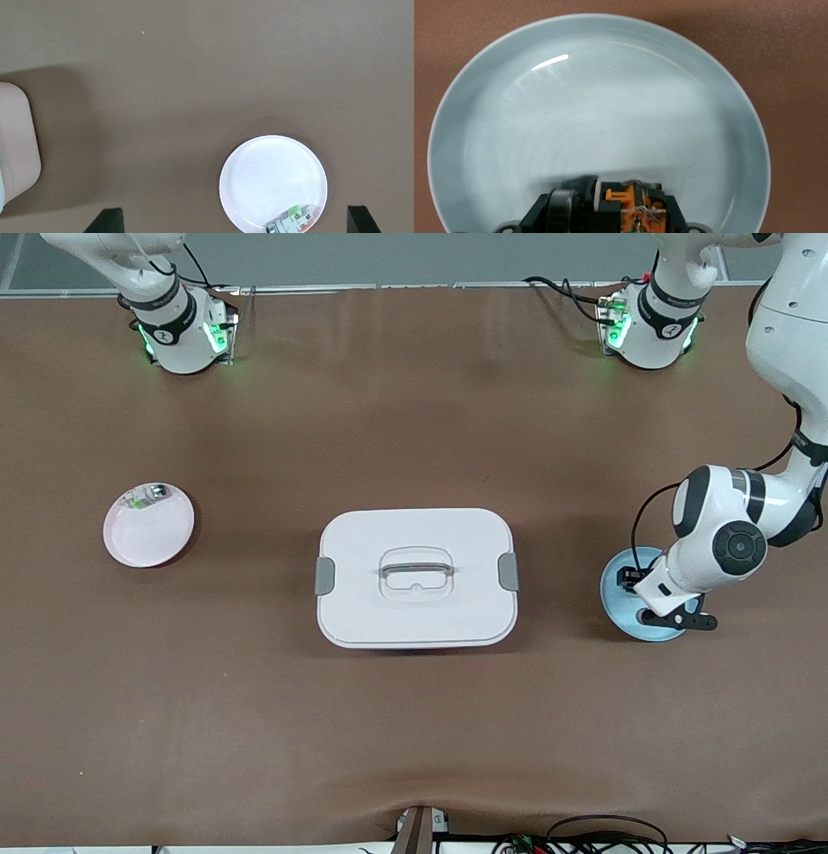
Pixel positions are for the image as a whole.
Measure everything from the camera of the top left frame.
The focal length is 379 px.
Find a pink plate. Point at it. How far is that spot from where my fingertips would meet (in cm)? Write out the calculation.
Where the fingertips would meet: pixel (236, 213), depth ≈ 16.4 cm
Pink plate: pixel (269, 177), depth ≈ 64.9 cm
Ahead = object depth - fingertip depth = 64.9 - 16.4 = 48.5 cm
Right of the fingertips ≈ 2.4 cm
Down from the fingertips ≈ 11.5 cm
Straight-line distance = √(ahead² + right² + down²) = √(48.5² + 2.4² + 11.5²) = 49.9 cm
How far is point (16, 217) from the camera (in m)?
0.689
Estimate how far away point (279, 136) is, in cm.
63.8
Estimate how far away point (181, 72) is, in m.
0.656
